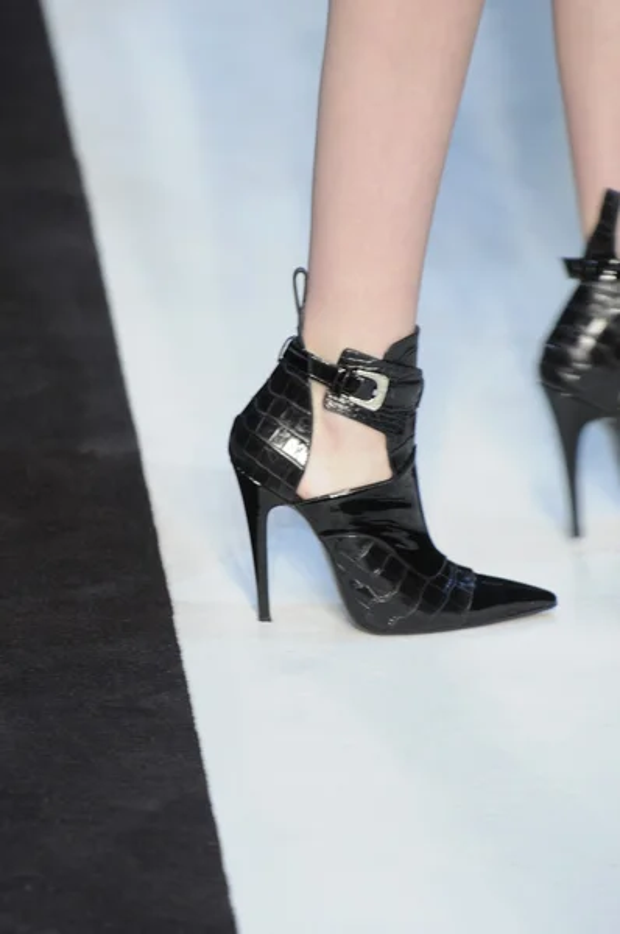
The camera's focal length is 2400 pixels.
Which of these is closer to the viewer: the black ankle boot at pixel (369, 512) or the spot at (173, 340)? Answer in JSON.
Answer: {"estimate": "black ankle boot at pixel (369, 512)"}
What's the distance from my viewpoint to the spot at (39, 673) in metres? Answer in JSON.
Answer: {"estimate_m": 1.65}
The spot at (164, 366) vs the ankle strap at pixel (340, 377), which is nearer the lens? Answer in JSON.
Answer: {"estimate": "ankle strap at pixel (340, 377)"}
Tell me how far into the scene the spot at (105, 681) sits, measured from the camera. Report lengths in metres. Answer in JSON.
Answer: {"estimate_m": 1.65}
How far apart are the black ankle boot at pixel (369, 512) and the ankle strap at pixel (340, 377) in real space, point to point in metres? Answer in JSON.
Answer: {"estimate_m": 0.10}
